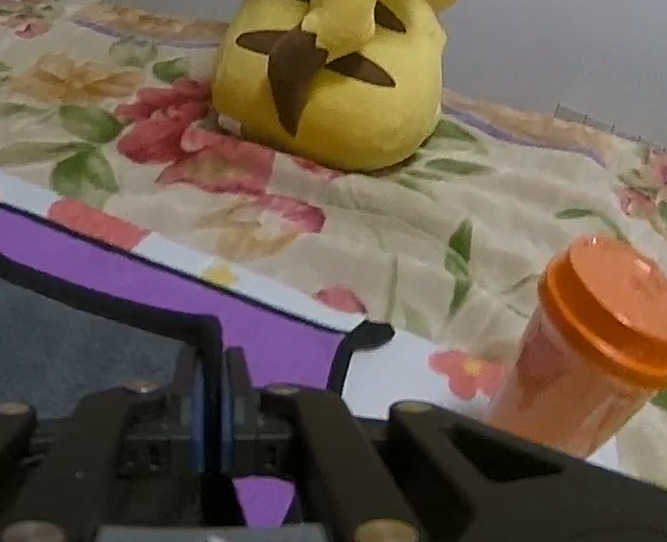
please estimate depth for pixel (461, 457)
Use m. Approximately 0.078 metres
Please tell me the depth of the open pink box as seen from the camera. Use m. Can't see any open pink box
